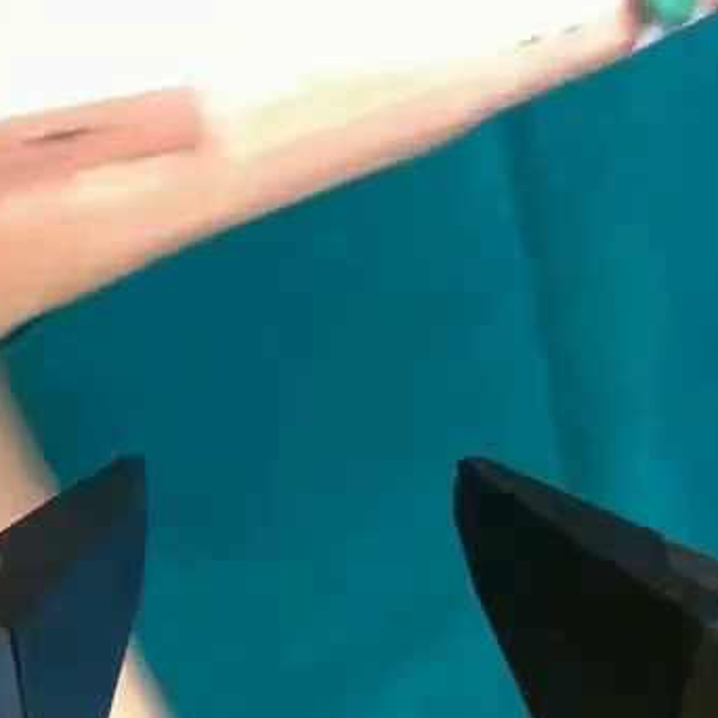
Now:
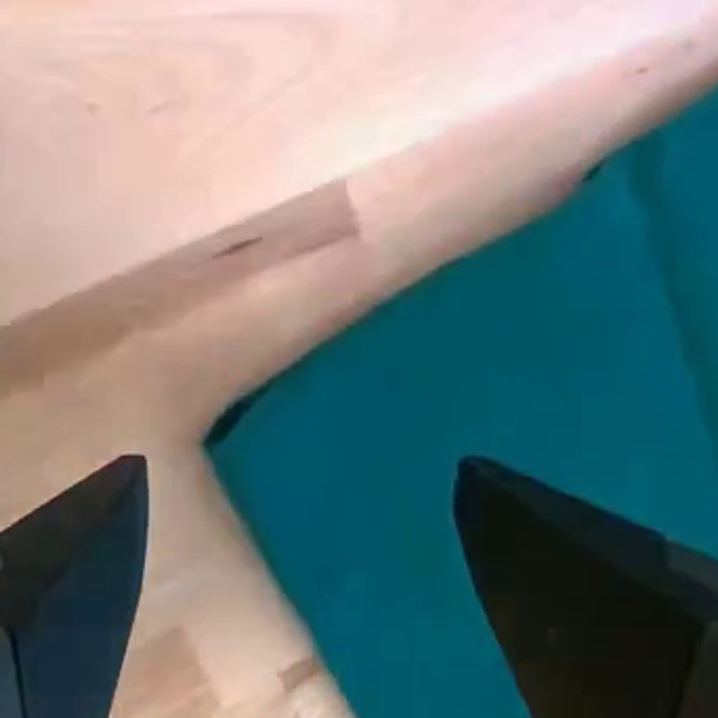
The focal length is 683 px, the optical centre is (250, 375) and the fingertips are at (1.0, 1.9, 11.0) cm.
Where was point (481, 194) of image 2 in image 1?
[350, 133]
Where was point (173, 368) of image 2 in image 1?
out of view
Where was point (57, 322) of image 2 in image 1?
out of view
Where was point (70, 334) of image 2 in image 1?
out of view
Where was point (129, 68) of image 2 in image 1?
out of view
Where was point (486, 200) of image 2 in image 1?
[354, 140]
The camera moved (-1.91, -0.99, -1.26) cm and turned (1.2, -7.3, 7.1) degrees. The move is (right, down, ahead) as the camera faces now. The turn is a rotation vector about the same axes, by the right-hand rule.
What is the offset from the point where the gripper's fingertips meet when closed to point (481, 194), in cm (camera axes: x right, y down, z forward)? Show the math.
In image 1: (350, 133)
Lens distortion: small
With the camera's turn undone = (350, 133) rotated by (-1.2, 7.3, -7.1) degrees = (409, 127)
Shift in x = 409 − 481 = -72 px
Pixels from centre = 409 − 250 = 159 px
Depth = (focal length × move right − pixels from centre × move ahead) / shift = (683 × (-1.91) − 159 × (-1.26)) / (-72) = (-1304.53 − (-200.34)) / (-72) = -1104.19 / (-72) = 15.3 cm
Right of the camera = (x − centre x) × depth / focal length = (481 − 250) × 15.3 / 683 = 5.2 cm
Down from the camera = (y − centre y) × depth / focal length = (194 − 375) × 15.3 / 683 = -4.1 cm
From the fingertips = (right, down, depth) − fingertips = (5.2, -4.1, 15.3) − (1.0, 1.9, 11.0) = (4.2, -6.0, 4.3) cm
Between the fingers? no
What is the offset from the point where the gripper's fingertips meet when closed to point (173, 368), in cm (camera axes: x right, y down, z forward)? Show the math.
In image 1: out of view, so can't triangulate
Estimated depth ≈ 12.8 cm
Right of the camera = (x − centre x) × depth / focal length = (173 − 250) × 12.8 / 683 = -1.4 cm
Down from the camera = (y − centre y) × depth / focal length = (368 − 375) × 12.8 / 683 = -0.1 cm
From the fingertips = (right, down, depth) − fingertips = (-1.4, -0.1, 12.8) − (1.0, 1.9, 11.0) = (-2.4, -2.0, 1.8) cm
Between the fingers? no
